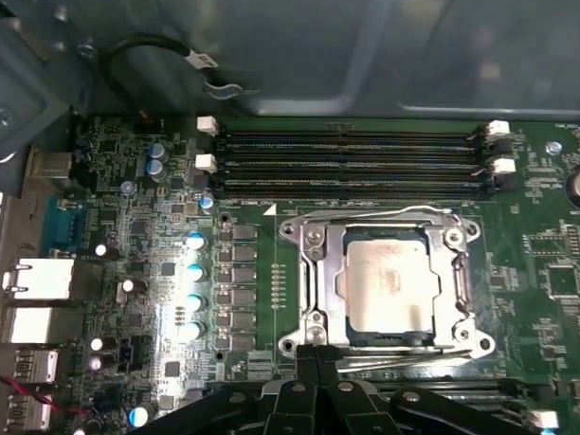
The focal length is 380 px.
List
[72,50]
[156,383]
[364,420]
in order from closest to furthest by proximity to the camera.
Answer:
[364,420]
[72,50]
[156,383]

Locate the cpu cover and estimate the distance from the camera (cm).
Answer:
[318,271], 18.0 cm

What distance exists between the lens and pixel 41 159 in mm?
168

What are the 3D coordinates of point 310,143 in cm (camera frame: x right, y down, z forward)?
(1.1, -3.9, 19.9)

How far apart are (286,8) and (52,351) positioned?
0.168 meters

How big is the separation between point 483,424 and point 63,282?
0.155 meters

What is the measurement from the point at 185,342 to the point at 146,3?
0.141 metres

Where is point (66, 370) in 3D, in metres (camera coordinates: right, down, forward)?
(-0.099, 0.067, 0.165)

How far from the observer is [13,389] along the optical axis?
154 millimetres

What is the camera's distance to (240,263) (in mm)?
182

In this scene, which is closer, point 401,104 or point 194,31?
point 194,31

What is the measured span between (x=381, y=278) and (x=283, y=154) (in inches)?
3.12

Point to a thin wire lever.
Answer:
[417,207]

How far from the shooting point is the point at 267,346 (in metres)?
0.176

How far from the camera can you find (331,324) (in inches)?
6.81

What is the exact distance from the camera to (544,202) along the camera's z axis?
7.77 inches

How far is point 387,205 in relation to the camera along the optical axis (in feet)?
0.633

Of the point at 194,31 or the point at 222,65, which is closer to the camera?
the point at 194,31

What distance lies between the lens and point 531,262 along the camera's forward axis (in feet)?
0.621
